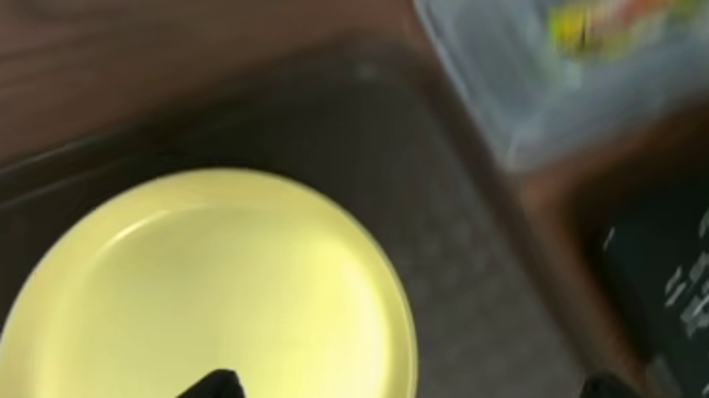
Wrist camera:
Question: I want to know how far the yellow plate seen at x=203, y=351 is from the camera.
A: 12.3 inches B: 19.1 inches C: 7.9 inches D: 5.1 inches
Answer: A

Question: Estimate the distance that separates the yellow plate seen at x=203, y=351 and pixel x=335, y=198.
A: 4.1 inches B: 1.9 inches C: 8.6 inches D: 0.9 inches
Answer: A

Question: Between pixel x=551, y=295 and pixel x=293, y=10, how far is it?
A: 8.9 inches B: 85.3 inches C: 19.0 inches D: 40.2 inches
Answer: A

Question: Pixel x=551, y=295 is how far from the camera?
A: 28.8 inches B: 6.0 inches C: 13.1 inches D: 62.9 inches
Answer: C

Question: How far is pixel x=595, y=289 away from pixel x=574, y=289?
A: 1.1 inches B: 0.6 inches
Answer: B

